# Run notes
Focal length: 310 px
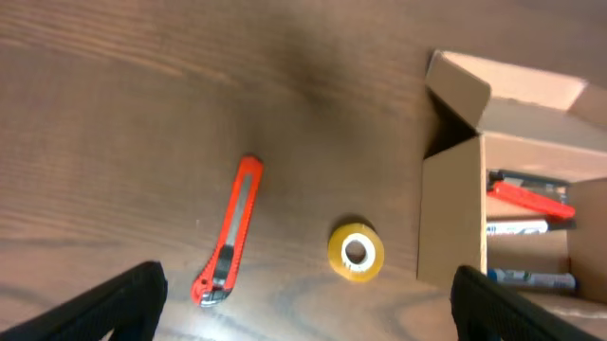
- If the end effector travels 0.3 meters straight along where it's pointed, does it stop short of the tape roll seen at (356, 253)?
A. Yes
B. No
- B
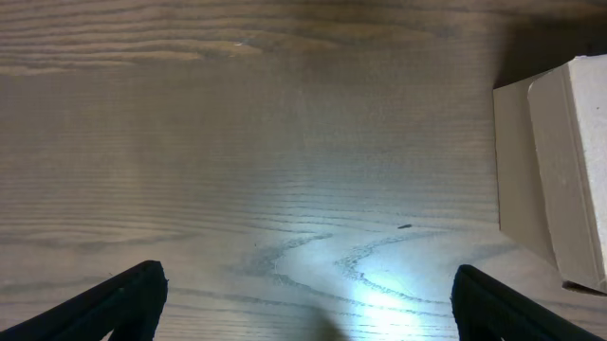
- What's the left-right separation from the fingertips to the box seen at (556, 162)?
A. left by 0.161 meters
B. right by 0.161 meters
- B
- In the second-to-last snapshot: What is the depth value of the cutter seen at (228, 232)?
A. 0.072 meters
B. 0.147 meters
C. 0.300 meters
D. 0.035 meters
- C
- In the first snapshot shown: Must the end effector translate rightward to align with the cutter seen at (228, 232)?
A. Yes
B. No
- B
